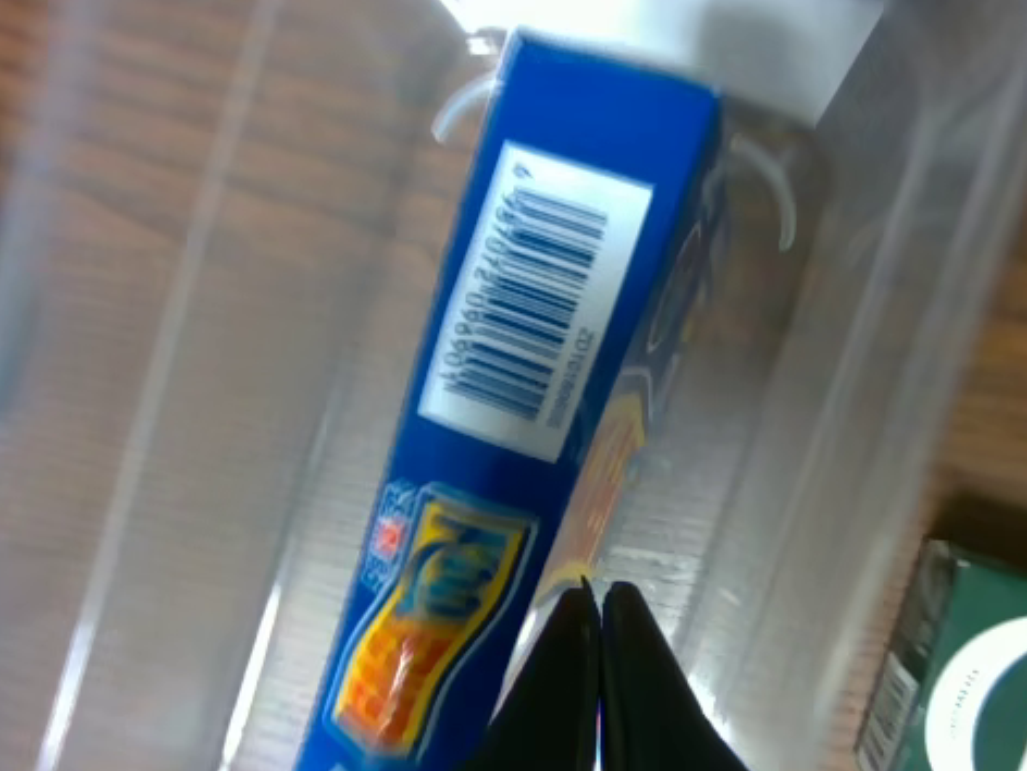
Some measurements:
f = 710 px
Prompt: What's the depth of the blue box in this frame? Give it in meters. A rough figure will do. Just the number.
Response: 0.09

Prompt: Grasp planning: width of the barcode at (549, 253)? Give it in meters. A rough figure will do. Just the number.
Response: 0.02

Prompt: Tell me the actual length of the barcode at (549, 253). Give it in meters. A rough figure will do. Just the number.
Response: 0.04

